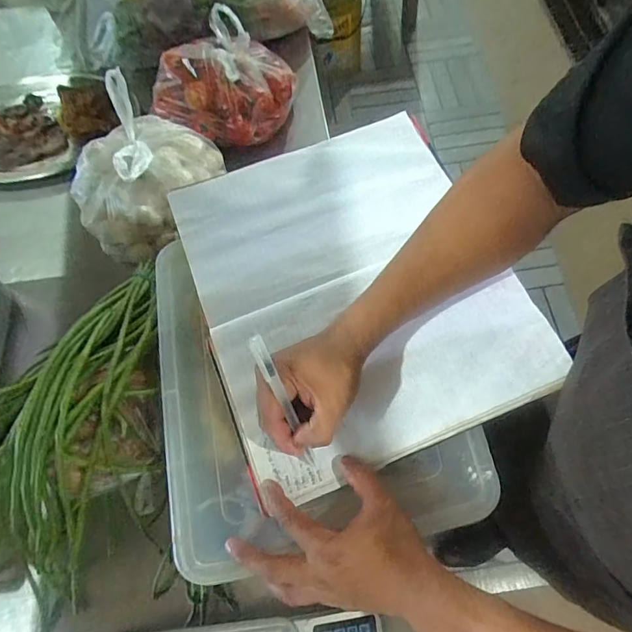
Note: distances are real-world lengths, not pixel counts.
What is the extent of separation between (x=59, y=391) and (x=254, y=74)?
0.609m

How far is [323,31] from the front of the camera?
3.310ft

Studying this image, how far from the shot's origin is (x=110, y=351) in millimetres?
563

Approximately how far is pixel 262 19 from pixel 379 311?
76.9cm

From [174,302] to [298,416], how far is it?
0.224 metres

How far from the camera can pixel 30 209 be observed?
943mm

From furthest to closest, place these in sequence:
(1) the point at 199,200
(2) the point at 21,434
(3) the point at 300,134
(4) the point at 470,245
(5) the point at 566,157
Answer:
1. (3) the point at 300,134
2. (1) the point at 199,200
3. (2) the point at 21,434
4. (4) the point at 470,245
5. (5) the point at 566,157

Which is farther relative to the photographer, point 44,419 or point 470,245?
point 44,419

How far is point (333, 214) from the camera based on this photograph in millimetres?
558

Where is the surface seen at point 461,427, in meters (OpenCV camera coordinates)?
(0.141, 0.108, 0.418)

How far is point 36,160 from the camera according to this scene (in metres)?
0.953

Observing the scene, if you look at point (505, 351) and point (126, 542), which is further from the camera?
point (126, 542)

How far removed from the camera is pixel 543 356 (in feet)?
1.415

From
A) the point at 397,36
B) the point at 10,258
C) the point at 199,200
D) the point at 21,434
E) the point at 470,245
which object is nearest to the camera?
the point at 470,245

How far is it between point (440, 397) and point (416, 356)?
0.162ft

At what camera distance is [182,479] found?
1.487 feet

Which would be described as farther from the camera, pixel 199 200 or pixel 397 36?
pixel 397 36

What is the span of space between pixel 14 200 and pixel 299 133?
1.781ft

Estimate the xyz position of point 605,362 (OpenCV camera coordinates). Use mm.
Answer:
(193, 32, 285)

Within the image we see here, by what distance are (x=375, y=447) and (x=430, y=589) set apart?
0.440ft

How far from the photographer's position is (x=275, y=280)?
524mm

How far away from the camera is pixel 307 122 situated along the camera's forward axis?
926 mm

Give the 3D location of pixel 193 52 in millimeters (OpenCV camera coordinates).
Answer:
(-194, -421, 822)
